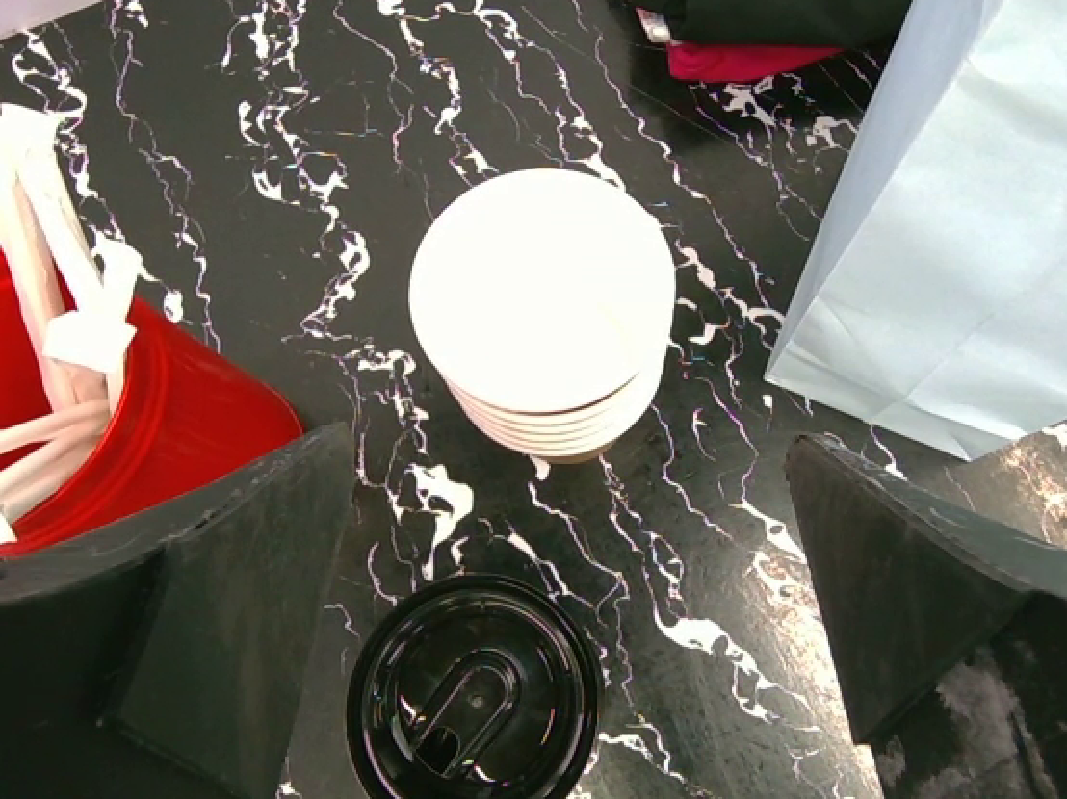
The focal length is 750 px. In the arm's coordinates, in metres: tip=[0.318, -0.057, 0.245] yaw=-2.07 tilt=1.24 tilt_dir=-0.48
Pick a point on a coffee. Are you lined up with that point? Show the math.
Coffee: pixel (470, 692)
Going straight down, the gripper lands at: (602, 569)
Error right in the image ≈ -0.047 m
Error up in the image ≈ -0.053 m
Image right, in the arm's axes = (cos(yaw), sin(yaw)) = (cos(-2.07), sin(-2.07)) = (-0.479, -0.878)
Image up, in the arm's axes = (-sin(yaw), cos(yaw)) = (0.878, -0.479)
Move = error right × image right + error up × image up = -0.047 × (-0.479, -0.878) + (-0.053) × (0.878, -0.479) = (-0.024, 0.067) m
Target = tip + move = (0.318, -0.057) + (-0.024, 0.067) = (0.294, 0.010) m
Distance to move = √((-0.024)² + 0.067²) = 0.071 m
Lined up (within 0.02 m)? 0.071 ≥ 0.02, so no
